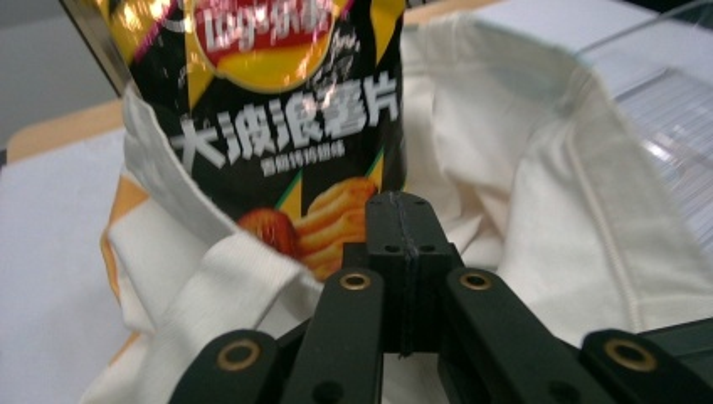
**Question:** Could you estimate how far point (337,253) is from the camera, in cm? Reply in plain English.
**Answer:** In this image, the depth of point (337,253) is roughly 20.6 cm.

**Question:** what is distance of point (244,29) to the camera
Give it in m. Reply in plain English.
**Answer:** The distance between the lens and point (244,29) is 0.162 m.

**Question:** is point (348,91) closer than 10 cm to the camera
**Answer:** no

